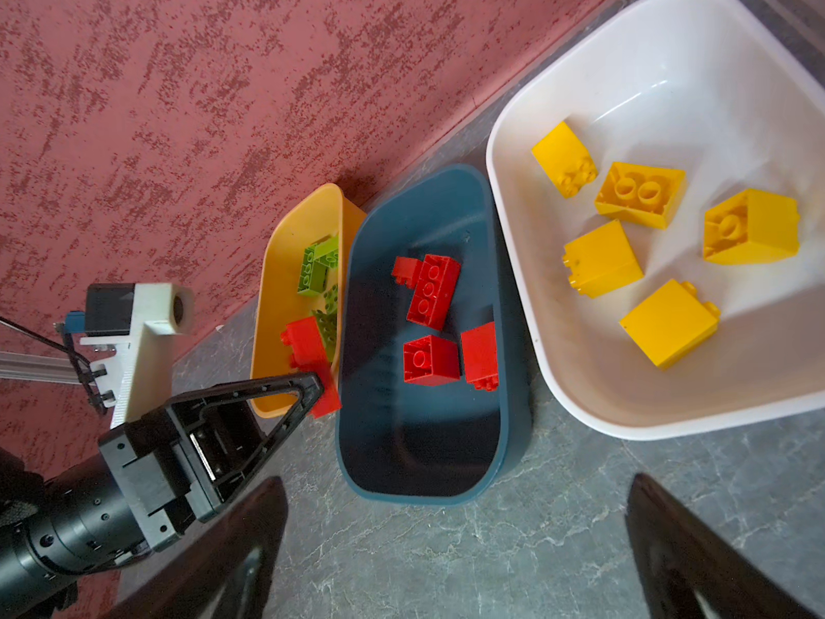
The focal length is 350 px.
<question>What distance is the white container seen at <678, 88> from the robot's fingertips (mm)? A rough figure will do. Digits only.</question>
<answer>308</answer>
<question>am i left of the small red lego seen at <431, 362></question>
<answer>No.</answer>
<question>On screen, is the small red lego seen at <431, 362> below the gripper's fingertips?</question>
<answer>No.</answer>
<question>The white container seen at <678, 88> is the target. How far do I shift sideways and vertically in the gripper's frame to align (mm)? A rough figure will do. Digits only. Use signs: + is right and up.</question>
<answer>[173, 103]</answer>
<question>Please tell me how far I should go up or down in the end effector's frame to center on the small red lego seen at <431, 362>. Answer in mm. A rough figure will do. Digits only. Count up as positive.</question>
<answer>-86</answer>
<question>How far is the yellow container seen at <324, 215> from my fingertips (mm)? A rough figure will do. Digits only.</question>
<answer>433</answer>
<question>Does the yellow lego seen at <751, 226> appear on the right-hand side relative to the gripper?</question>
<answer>Yes.</answer>
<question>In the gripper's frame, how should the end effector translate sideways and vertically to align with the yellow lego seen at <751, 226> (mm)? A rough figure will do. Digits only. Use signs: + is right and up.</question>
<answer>[165, 36]</answer>
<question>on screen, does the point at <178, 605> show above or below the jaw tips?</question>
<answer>Below.</answer>
